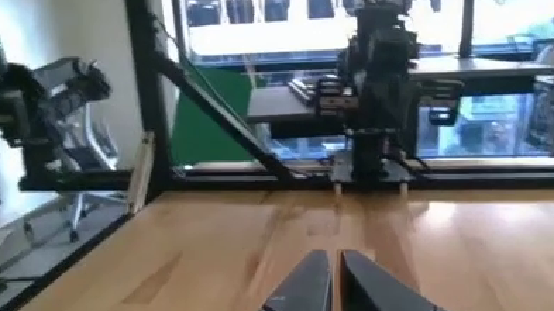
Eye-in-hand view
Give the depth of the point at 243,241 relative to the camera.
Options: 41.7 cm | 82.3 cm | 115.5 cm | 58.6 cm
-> 58.6 cm
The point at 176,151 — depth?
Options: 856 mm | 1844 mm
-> 856 mm
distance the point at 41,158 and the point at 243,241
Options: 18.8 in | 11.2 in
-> 18.8 in
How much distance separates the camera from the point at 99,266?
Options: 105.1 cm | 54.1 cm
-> 54.1 cm
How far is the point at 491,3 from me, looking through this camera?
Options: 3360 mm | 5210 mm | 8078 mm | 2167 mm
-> 3360 mm
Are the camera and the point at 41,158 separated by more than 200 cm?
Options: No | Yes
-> No
